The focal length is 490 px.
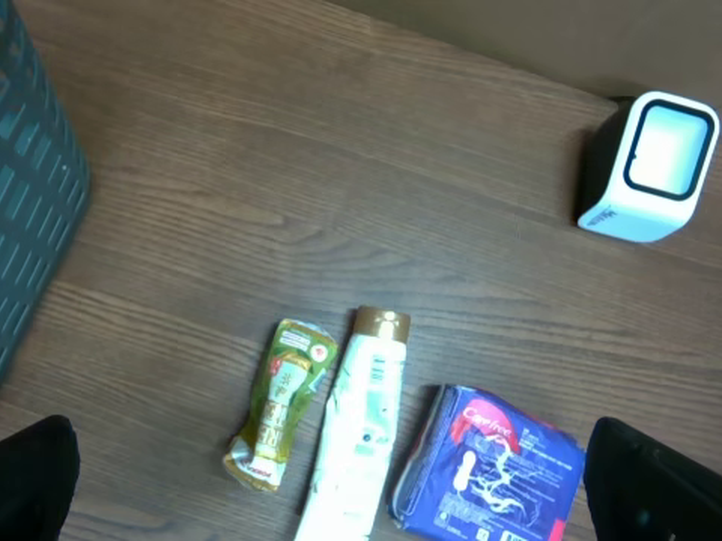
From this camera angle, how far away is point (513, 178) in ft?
1.74

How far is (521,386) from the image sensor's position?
0.48 metres

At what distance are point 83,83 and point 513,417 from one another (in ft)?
1.67

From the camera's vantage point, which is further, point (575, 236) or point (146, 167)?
point (575, 236)

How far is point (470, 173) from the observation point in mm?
520

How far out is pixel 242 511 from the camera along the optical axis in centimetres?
40.8

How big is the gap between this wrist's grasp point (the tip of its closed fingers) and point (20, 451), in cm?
5.1

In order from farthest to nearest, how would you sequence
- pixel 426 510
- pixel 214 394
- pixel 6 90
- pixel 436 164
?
1. pixel 436 164
2. pixel 214 394
3. pixel 426 510
4. pixel 6 90

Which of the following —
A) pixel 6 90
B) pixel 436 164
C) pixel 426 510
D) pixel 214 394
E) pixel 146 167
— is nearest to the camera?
pixel 6 90

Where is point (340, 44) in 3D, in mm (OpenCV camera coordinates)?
(-23, -245, 527)

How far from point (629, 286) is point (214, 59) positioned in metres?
0.49

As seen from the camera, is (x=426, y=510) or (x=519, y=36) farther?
(x=519, y=36)

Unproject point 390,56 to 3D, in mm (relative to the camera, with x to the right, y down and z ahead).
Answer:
(31, -233, 535)

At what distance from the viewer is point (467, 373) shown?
472 mm

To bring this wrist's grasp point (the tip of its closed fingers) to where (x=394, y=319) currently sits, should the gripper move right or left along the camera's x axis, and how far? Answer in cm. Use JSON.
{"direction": "right", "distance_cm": 3.7}

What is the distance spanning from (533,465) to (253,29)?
0.50 m

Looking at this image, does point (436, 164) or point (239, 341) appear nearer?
point (239, 341)

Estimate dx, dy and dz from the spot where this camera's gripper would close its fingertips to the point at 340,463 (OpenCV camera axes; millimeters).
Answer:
(-9, 125, 305)

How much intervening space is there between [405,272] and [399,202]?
7.3cm

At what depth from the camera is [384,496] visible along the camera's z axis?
42.8cm

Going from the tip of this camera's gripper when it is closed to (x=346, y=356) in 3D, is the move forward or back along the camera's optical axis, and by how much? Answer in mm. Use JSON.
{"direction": "forward", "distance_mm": 333}

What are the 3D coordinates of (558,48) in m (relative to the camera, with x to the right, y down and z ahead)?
(0.208, -0.235, 0.531)

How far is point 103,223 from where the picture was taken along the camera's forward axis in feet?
1.44

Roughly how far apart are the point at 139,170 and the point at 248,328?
0.613ft

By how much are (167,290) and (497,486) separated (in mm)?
325

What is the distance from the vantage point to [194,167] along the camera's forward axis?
0.47 metres

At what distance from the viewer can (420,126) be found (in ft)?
1.71
